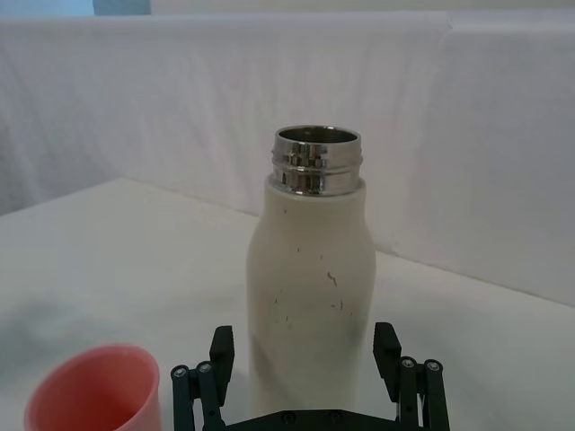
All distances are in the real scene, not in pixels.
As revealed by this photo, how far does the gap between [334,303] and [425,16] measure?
14.00 inches

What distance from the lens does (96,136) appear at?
0.734 m

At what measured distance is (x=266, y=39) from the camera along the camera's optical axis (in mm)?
465

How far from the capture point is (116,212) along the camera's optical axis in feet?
2.022

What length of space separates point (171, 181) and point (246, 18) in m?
0.329

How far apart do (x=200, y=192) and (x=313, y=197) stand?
1.727 ft

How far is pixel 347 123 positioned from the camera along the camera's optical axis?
0.454m

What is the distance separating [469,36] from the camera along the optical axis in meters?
0.355

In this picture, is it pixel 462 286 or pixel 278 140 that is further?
pixel 462 286

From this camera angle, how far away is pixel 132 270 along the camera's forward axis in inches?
17.93

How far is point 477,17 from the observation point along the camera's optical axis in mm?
355

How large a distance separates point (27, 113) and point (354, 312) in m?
0.986

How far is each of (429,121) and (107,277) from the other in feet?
1.414

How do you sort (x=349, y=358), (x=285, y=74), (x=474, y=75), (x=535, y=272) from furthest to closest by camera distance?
(x=285, y=74), (x=535, y=272), (x=474, y=75), (x=349, y=358)

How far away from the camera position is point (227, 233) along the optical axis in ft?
1.819

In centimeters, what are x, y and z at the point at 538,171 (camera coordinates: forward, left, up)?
(36.9, -26.1, 5.2)

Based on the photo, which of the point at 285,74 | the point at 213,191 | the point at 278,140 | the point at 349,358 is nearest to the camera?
the point at 278,140

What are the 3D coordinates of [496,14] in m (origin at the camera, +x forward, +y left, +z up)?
(0.350, -0.206, 0.207)

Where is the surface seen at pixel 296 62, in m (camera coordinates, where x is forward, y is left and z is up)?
(0.456, -0.009, 0.206)

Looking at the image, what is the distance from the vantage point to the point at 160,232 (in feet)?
1.814

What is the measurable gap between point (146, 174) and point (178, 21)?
0.297 meters

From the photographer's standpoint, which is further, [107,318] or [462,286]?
[462,286]
